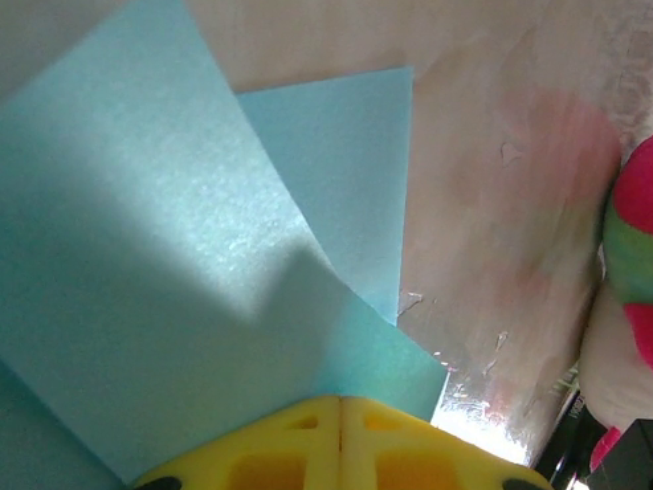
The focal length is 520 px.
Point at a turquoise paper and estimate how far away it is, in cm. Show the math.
Pixel: (146, 256)
Edges: (31, 389), (291, 201)
Size in the image = √((291 - 31)² + (389 - 201)²) = 321 px
Physical size ≈ 3.7 cm
Depth = focal length · physical size / size in the image = 520 · 3.7 / 321 = 6.0 cm
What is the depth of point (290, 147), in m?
0.07
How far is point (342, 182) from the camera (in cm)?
8.2
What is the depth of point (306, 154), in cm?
7.3
